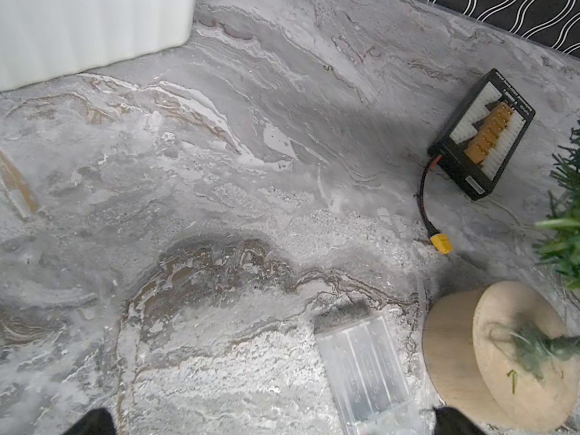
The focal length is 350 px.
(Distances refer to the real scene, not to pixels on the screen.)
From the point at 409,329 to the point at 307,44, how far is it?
262mm

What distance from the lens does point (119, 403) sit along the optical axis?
0.194m

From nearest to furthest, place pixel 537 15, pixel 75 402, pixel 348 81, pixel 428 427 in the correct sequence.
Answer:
1. pixel 75 402
2. pixel 428 427
3. pixel 348 81
4. pixel 537 15

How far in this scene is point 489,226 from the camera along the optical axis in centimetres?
35.0

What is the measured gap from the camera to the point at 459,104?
1.302ft

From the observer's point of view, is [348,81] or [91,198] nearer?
[91,198]

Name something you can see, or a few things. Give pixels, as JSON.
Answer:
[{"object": "clear rectangular plastic box", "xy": [370, 383]}]

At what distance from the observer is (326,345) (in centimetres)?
23.7

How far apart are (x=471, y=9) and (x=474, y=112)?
0.214 m

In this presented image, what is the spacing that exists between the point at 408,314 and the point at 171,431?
19.2cm

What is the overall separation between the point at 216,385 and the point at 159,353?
4.1cm

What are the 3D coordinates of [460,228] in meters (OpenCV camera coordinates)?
(0.160, 0.010, 0.335)

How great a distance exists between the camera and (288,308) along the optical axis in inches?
9.84

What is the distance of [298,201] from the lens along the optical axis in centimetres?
28.4

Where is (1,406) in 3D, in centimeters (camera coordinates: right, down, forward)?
(-15.4, 9.5, 17.5)

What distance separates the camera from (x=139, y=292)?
218 millimetres

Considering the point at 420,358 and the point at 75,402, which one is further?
the point at 420,358

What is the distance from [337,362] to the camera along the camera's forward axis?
232 mm
